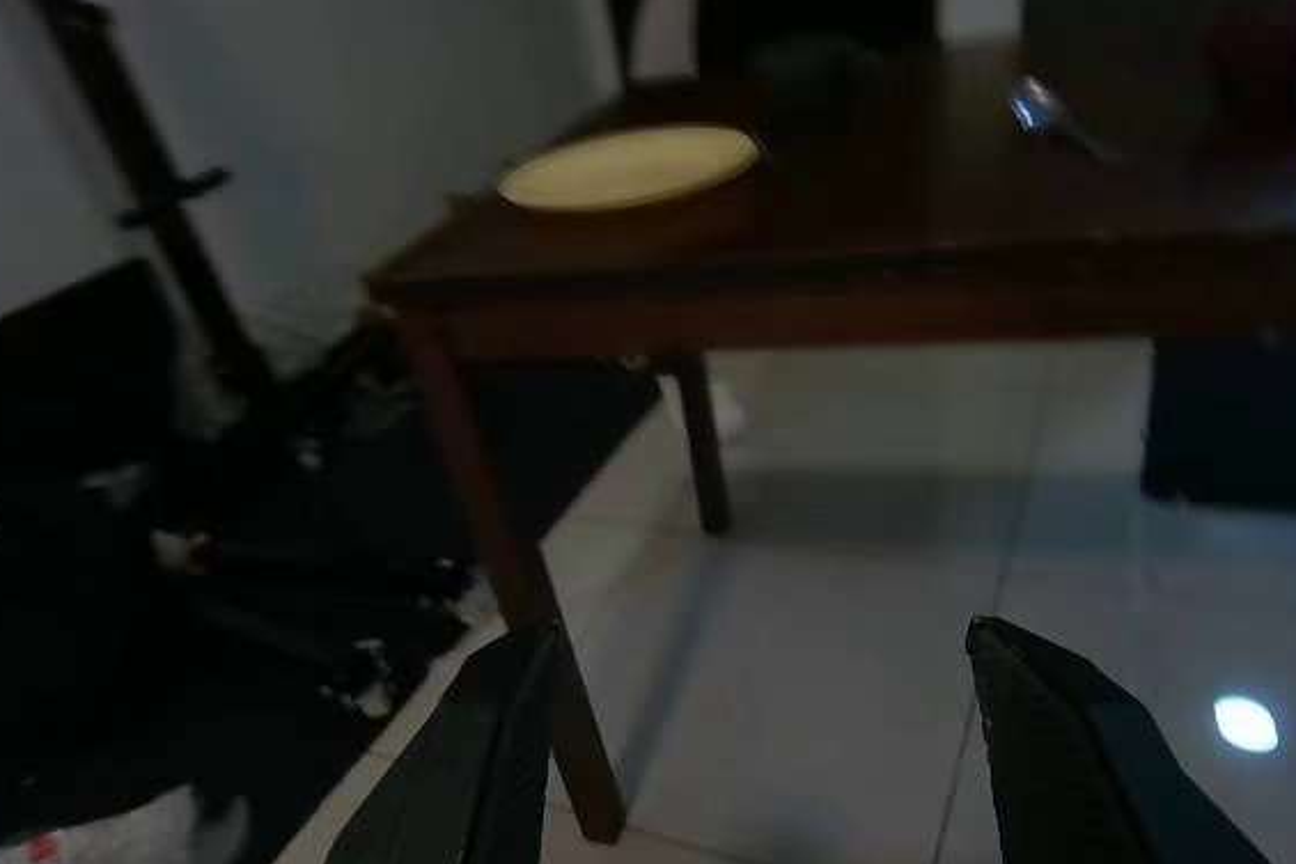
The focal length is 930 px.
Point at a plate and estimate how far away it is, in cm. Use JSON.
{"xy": [666, 161], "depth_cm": 77.7}
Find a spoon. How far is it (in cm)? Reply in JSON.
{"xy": [1037, 108], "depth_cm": 68.0}
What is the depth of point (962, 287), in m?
0.517
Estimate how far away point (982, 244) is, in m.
0.499
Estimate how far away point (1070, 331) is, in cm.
52.5
